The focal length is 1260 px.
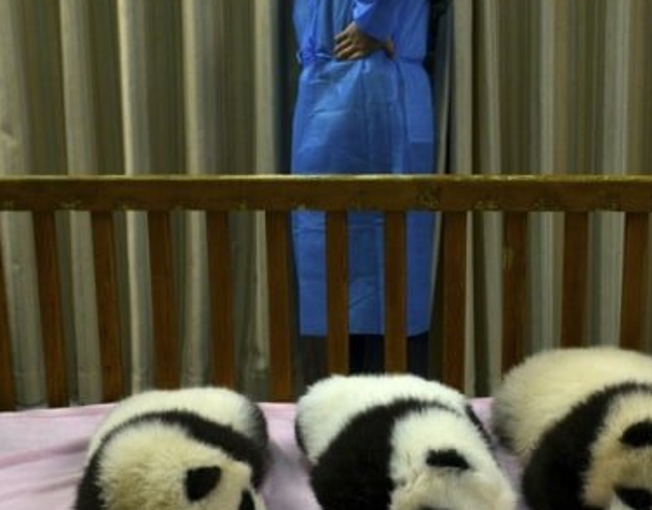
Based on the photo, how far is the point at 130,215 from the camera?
3065 mm

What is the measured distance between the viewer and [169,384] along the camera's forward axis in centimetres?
237

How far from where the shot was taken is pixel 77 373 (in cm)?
324

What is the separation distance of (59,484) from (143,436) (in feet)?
0.74

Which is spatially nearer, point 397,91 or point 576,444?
point 576,444

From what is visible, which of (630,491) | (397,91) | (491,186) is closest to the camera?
(630,491)

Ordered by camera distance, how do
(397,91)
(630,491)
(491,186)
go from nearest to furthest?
(630,491) → (491,186) → (397,91)

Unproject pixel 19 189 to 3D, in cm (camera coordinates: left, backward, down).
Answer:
(56, -235, -12)

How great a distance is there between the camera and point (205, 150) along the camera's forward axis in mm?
2986

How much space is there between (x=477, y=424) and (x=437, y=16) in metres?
1.24

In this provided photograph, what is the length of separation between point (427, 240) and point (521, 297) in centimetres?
61

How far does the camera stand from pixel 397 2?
105 inches

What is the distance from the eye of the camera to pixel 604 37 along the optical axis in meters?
2.91

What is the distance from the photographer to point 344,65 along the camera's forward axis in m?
2.74

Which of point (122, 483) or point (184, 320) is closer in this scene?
point (122, 483)

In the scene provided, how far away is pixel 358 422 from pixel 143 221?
1.33 metres

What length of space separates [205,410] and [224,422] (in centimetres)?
4

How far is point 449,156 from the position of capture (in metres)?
2.94

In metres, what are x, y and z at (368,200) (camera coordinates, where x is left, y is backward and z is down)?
(-0.08, -2.27, -0.10)

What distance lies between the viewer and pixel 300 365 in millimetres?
3168

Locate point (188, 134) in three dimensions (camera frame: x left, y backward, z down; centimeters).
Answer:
(33, -300, -28)

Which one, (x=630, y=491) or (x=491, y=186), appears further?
(x=491, y=186)

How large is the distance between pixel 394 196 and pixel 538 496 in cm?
69
